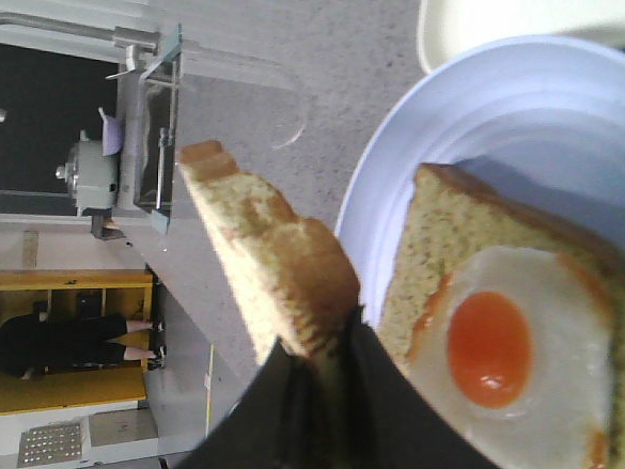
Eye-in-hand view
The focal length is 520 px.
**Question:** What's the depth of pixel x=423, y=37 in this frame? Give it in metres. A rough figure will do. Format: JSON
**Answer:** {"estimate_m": 0.26}

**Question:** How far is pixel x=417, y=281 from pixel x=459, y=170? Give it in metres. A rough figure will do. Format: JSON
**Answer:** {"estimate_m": 0.05}

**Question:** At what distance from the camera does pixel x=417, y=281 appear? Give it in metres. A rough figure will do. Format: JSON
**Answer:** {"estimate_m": 0.24}

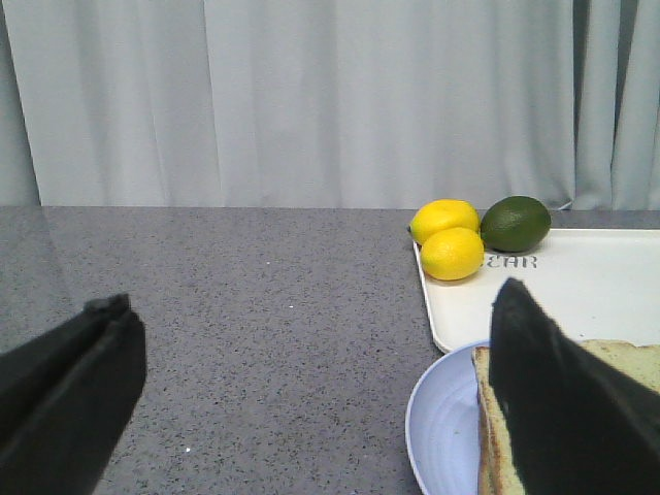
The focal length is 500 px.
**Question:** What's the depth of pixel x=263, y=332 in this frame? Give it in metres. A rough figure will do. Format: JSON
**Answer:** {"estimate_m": 0.49}

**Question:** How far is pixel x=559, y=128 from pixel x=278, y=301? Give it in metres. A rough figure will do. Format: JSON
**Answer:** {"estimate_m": 0.46}

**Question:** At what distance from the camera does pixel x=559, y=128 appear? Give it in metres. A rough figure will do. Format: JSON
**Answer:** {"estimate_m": 0.71}

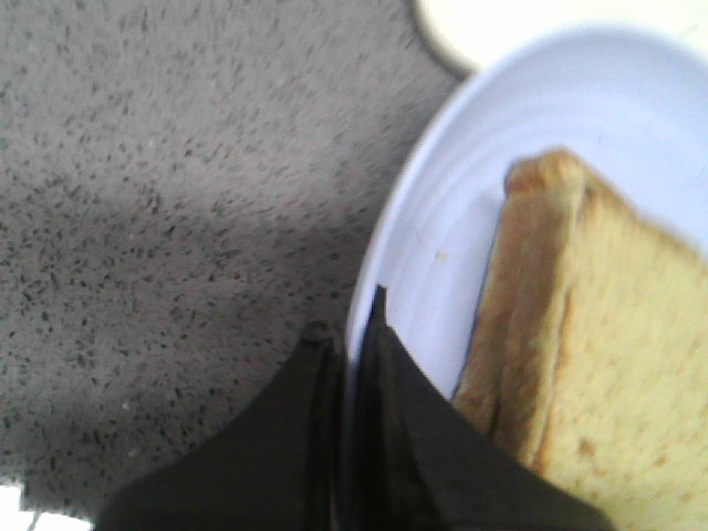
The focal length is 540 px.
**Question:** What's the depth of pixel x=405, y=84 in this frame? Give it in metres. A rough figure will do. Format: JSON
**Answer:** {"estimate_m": 0.21}

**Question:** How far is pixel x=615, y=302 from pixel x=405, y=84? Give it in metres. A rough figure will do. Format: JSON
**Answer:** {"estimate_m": 0.11}

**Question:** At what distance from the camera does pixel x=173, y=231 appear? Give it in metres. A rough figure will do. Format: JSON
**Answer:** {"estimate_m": 0.17}

